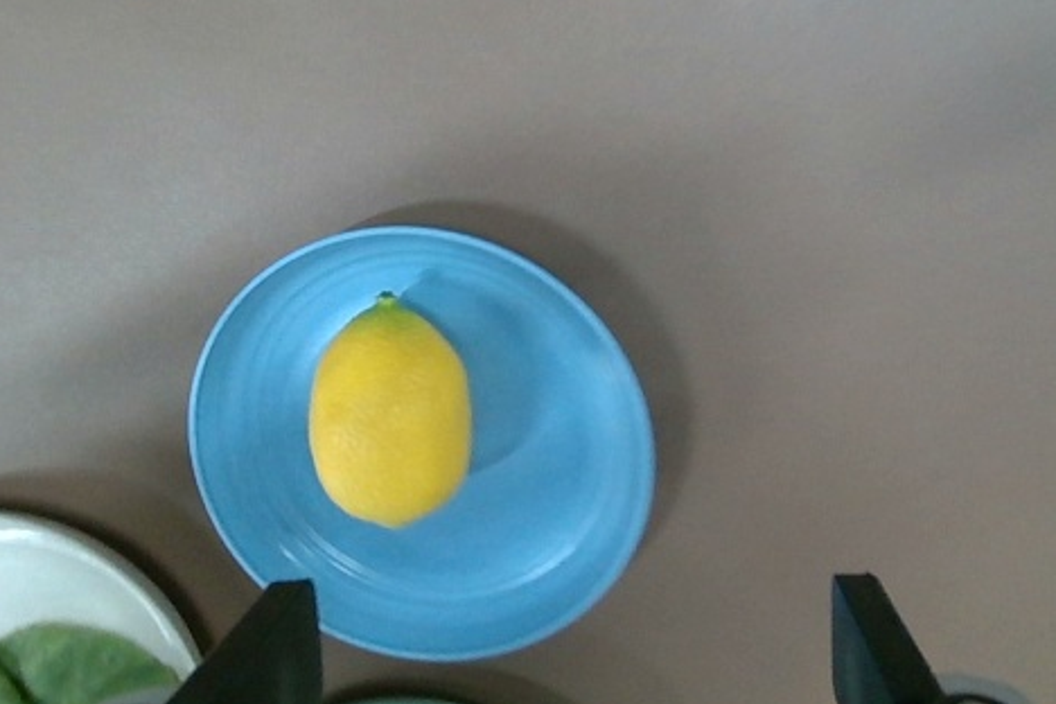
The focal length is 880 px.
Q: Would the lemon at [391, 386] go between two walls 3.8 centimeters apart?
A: Nope.
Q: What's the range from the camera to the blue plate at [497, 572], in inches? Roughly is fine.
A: About 15 inches.
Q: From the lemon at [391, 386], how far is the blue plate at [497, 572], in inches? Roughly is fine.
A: About 5 inches.
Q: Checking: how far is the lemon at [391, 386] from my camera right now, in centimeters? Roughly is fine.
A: About 32 centimeters.
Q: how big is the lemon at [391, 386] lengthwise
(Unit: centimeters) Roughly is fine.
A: About 9 centimeters.
